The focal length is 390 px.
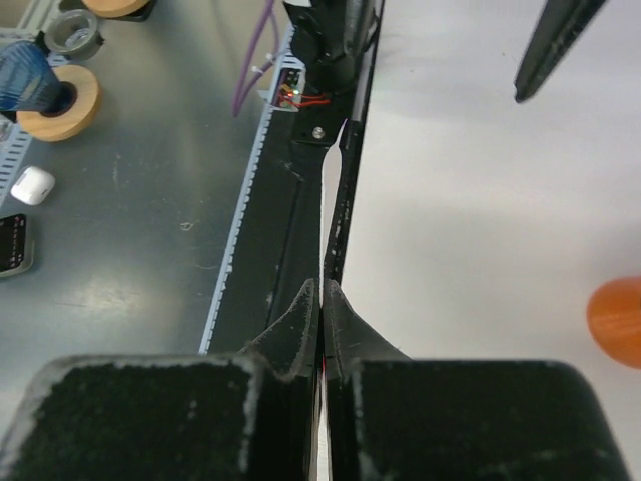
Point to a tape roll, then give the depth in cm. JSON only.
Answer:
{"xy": [72, 32], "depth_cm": 59.6}

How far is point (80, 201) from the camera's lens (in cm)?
50.9

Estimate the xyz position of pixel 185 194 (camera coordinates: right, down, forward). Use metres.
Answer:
(-0.176, -0.061, 0.493)

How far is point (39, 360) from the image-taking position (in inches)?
17.62

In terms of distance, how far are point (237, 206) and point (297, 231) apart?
8.4 centimetres

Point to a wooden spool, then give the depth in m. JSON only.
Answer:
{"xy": [58, 100], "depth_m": 0.529}

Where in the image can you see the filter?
(323, 215)

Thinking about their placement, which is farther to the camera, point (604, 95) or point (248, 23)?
point (248, 23)

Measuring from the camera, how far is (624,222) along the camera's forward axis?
1.374 ft

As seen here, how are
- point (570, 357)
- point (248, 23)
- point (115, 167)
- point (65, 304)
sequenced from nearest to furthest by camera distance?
point (570, 357)
point (65, 304)
point (115, 167)
point (248, 23)

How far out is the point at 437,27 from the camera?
53.5 centimetres

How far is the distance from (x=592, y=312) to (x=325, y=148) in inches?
13.40

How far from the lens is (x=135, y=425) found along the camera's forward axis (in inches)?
1.20

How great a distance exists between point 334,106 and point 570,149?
0.287 meters

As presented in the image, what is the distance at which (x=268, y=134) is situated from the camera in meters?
0.505

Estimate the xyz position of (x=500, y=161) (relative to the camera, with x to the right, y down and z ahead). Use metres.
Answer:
(0.206, -0.096, 0.459)

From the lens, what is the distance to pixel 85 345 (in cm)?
44.7

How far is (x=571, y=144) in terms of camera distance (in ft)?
1.493

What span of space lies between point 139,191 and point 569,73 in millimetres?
565

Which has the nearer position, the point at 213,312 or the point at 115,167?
the point at 213,312
